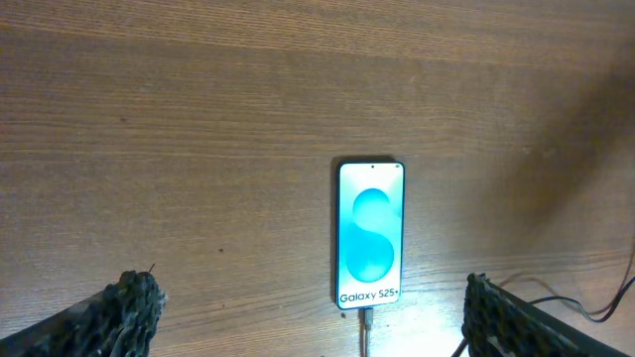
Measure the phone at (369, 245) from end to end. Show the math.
Actual size ≈ 15.6 cm
Edge pixels: (369, 306), (371, 163)
Apparent size = √((371 - 369)² + (306 - 163)²) = 143 px
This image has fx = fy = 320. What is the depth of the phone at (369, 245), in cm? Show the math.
Distance = focal length × actual size / apparent size = 320 × 15.6 / 143 = 34.9 cm
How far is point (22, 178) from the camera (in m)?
0.260
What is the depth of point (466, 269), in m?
0.394
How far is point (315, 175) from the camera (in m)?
0.329
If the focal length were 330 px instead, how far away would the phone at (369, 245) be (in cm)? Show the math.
Distance = focal length × actual size / apparent size = 330 × 15.6 / 143 = 36.0 cm
